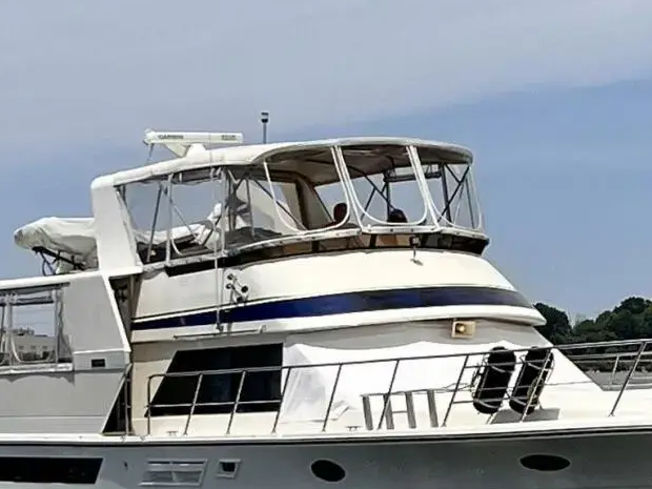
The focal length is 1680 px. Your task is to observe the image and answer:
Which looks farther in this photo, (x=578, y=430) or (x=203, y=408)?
(x=203, y=408)

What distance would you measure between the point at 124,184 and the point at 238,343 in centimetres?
265

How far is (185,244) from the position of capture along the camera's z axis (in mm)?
18777

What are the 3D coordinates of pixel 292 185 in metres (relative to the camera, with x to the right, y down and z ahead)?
(-0.37, -0.67, 19.12)

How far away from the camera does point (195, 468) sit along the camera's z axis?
1687 centimetres

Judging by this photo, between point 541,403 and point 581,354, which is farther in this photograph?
point 581,354

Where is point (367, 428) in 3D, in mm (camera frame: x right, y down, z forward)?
(382, 1688, 15444)

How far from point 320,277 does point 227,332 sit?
1.16 m

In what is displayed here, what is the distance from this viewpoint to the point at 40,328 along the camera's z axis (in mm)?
19689

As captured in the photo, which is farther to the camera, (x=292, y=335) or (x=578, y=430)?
(x=292, y=335)

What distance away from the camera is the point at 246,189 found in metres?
18.3

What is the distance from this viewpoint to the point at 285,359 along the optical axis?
1712 centimetres

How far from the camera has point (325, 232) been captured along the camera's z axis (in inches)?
694

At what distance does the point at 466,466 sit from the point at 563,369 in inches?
129

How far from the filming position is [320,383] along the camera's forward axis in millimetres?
16693

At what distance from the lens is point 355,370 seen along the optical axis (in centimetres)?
1661

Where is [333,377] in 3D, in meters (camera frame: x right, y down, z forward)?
(0.08, 1.32, 16.75)

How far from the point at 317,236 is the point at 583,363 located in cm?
353

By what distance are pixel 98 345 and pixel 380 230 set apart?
3399 mm

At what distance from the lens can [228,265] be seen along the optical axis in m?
17.9

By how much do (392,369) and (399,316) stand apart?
2.46ft
